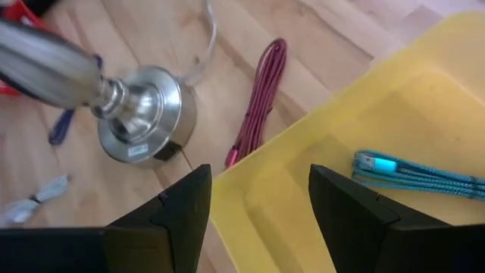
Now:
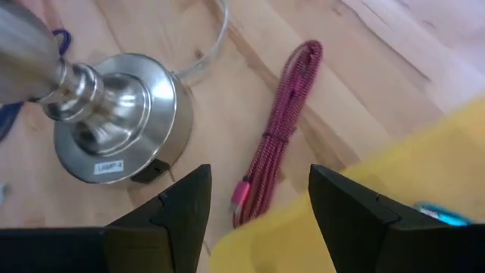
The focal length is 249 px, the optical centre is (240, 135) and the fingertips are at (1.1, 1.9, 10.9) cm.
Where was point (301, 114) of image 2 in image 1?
[275, 97]
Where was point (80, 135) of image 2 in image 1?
[116, 128]
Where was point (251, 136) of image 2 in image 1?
[237, 116]
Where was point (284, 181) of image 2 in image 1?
[263, 145]
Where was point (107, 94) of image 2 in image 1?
[132, 97]
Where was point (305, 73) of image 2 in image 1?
[274, 65]
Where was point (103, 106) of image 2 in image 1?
[129, 106]
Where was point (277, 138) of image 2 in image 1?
[257, 116]
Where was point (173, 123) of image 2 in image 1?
[180, 115]
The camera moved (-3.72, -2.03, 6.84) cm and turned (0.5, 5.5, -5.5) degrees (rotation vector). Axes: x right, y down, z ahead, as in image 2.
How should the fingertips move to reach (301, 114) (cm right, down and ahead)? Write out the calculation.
Same point in image 1: (275, 97)
Lens distortion: small
Without the rotation = (275, 97) rotated by (-0.5, -5.5, 5.5) degrees = (254, 102)
Shift in x = 254 - 301 = -47 px
Pixels from centre = 254 - 240 = 14 px
Depth = (focal length * move right - pixels from centre * move ahead) / shift = (249 * (-3.72) - 14 * 6.84) / (-47) = (-926.28 - 95.76) / (-47) = -1022.04 / (-47) = 21.7 cm
Right of the camera = (x - centre x) * depth / focal length = (301 - 240) * 21.7 / 249 = 5.3 cm
Down from the camera = (y - centre y) * depth / focal length = (114 - 135) * 21.7 / 249 = -1.8 cm
From the fingertips = (right, down, depth) - fingertips = (5.3, -1.8, 21.7) - (1.1, 1.9, 10.9) = (4.2, -3.7, 10.8) cm
If I closed now, would that point be between the fingertips? no
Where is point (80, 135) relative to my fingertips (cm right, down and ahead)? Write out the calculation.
Same point in image 1: (116, 128)
Lens distortion: small
Without the rotation = (116, 128) rotated by (-0.5, -5.5, 5.5) degrees = (86, 116)
Shift in y = 116 - 135 = -19 px
Pixels from centre = 116 - 135 = -19 px
Depth = (focal length * move down - pixels from centre * move ahead) / shift = (249 * (-2.03) - (-19) * 6.84) / (-19) = (-505.47 - (-129.96)) / (-19) = -375.51 / (-19) = 19.8 cm
Right of the camera = (x - centre x) * depth / focal length = (80 - 240) * 19.8 / 249 = -12.7 cm
Down from the camera = (y - centre y) * depth / focal length = (135 - 135) * 19.8 / 249 = 0.0 cm
From the fingertips = (right, down, depth) - fingertips = (-12.7, 0.0, 19.8) - (1.1, 1.9, 10.9) = (-13.8, -1.9, 8.9) cm
If I closed now, would that point be between the fingertips? no
